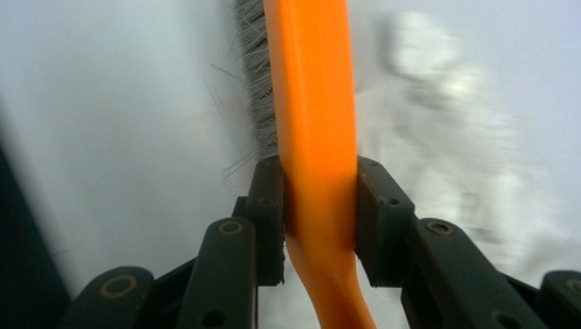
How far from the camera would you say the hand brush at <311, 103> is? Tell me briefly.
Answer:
Roughly 3.3 in.
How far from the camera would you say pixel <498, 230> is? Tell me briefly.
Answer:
Roughly 6.7 in.
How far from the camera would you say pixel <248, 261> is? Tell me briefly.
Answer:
Roughly 2.4 in.
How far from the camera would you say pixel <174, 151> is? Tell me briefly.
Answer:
Roughly 6.0 in.
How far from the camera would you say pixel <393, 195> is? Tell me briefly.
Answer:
Roughly 3.1 in.
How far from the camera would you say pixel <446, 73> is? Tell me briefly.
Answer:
Roughly 6.8 in.
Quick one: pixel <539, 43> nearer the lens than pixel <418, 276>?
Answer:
No.
